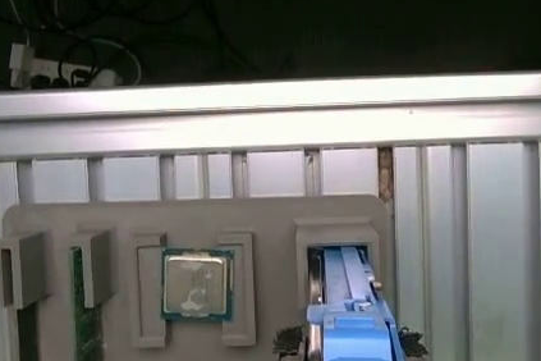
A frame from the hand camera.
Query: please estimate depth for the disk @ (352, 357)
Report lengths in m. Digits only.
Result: 0.123
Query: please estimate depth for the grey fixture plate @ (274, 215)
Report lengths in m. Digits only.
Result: 0.271
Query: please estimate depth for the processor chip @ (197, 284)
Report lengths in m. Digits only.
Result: 0.259
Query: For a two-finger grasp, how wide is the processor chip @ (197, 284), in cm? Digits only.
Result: 3.7
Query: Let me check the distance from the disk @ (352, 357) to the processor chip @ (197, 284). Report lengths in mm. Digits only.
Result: 153
